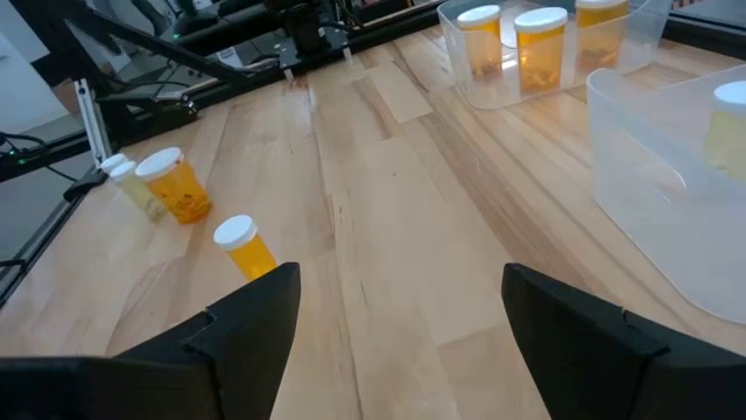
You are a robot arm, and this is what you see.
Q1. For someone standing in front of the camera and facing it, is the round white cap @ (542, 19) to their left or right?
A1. Left

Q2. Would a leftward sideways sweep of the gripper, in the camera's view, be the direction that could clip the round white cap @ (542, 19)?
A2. No

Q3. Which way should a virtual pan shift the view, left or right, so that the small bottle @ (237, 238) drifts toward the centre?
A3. Left

